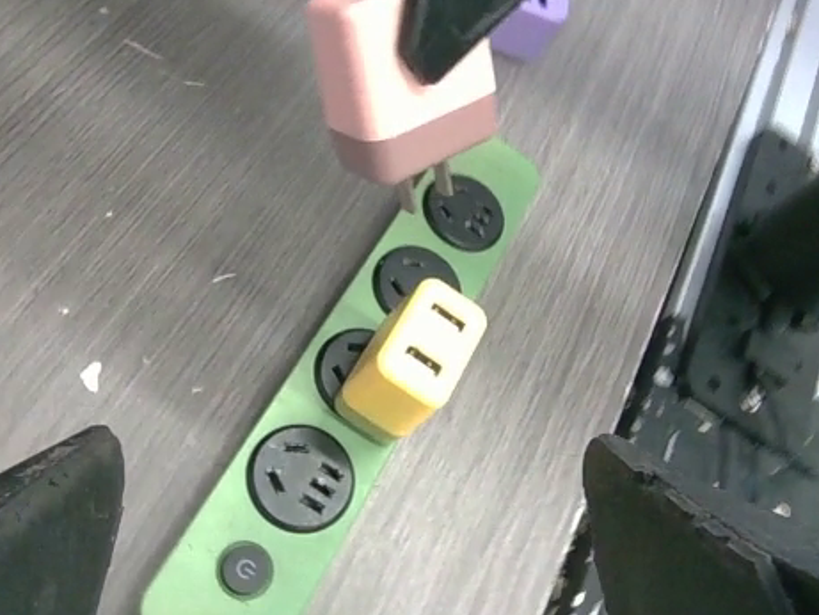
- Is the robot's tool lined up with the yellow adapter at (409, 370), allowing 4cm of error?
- No
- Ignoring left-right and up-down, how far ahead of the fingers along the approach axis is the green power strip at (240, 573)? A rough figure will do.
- Around 2cm
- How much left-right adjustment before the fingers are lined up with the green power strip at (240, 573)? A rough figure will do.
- 4cm left
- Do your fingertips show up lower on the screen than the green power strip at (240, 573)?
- No
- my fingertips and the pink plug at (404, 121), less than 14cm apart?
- Yes
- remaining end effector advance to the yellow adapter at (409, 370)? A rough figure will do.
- Around 6cm
